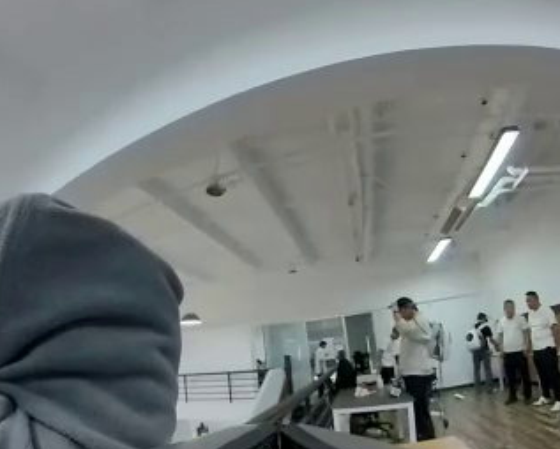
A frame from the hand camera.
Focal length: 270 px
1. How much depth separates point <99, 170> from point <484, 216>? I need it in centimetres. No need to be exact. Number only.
307
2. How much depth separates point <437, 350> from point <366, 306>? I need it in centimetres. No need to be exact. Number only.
307
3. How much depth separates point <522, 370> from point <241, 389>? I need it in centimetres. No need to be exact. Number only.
227
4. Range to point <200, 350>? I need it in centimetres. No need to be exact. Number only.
567
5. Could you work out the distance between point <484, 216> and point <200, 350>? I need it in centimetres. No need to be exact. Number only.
662
